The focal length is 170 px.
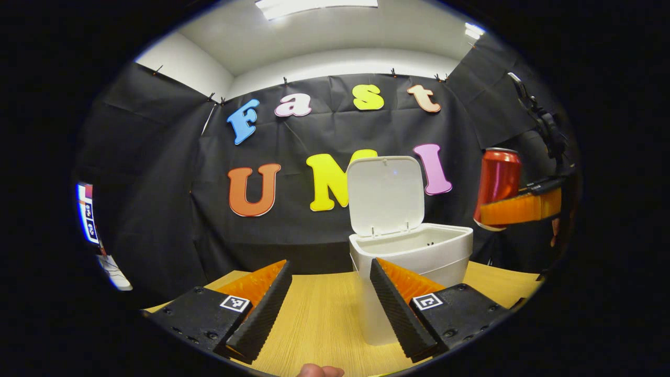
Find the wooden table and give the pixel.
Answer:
(314, 324)

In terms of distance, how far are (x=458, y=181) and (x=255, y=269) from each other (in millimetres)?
1155

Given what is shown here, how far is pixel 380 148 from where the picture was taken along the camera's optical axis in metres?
0.771

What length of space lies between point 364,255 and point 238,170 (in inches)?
31.67

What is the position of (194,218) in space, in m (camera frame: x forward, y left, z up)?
(0.653, 0.735, -0.158)

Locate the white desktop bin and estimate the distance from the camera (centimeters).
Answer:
[414, 252], 17.3 centimeters

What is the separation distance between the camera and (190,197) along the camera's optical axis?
66.2 centimetres

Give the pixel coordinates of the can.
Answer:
(497, 183)

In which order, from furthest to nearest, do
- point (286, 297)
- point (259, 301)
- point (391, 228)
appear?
1. point (286, 297)
2. point (391, 228)
3. point (259, 301)

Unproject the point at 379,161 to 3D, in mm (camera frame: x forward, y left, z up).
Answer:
(355, -102, 78)

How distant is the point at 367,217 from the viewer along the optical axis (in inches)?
14.18

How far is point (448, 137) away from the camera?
28.73 inches

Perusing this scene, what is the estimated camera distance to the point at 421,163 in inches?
29.10

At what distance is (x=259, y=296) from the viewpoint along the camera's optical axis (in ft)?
0.258

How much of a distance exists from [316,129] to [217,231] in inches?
31.27

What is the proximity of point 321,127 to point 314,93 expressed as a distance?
11.91 inches

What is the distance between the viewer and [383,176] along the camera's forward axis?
0.357m

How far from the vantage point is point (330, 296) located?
464 millimetres

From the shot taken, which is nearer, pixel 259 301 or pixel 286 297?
pixel 259 301
